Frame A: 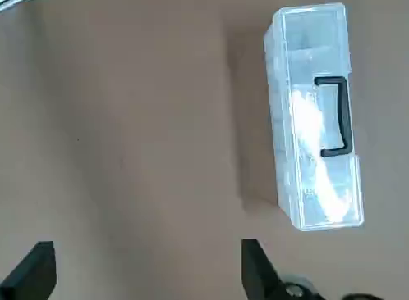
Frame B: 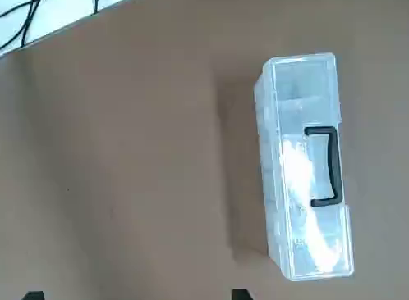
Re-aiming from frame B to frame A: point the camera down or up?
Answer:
down
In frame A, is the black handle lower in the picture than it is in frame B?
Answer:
no
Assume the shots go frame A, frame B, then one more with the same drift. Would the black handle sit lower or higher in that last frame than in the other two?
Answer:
lower
